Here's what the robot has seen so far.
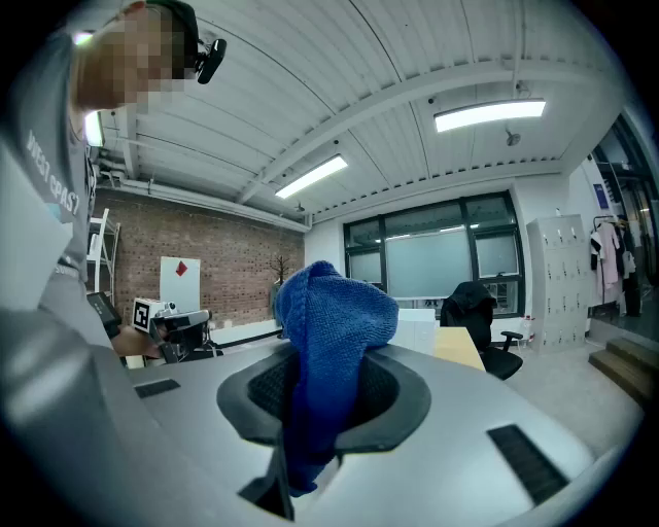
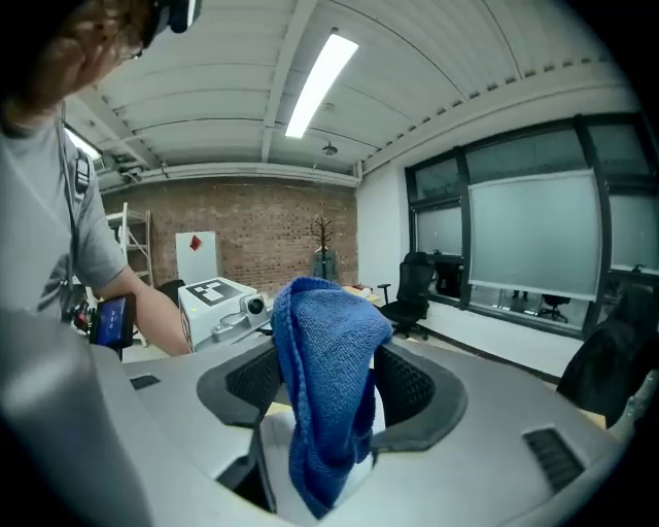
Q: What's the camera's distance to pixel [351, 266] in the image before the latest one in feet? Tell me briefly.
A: 12.6 ft.
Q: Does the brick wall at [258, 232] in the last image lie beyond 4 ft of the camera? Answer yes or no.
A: yes
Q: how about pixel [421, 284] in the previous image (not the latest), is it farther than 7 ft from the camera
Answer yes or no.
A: yes
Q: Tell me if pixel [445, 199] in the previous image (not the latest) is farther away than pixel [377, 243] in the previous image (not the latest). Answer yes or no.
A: no
